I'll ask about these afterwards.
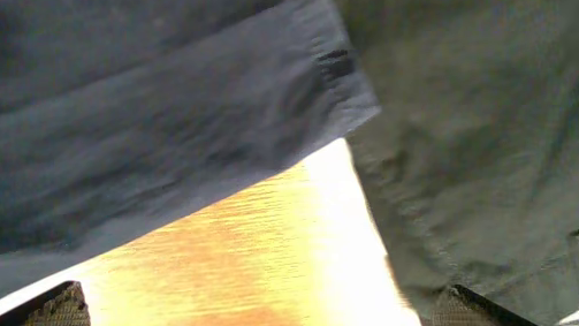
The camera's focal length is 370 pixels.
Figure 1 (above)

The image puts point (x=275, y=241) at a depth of 201 mm.
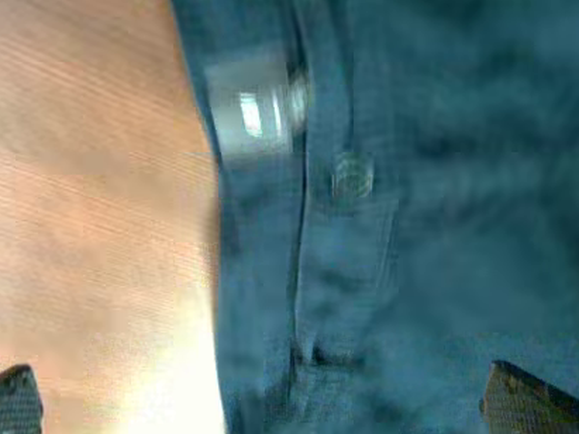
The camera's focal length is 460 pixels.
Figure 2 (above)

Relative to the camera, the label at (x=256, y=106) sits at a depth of 185 mm.
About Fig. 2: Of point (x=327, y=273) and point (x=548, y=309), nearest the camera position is point (x=327, y=273).
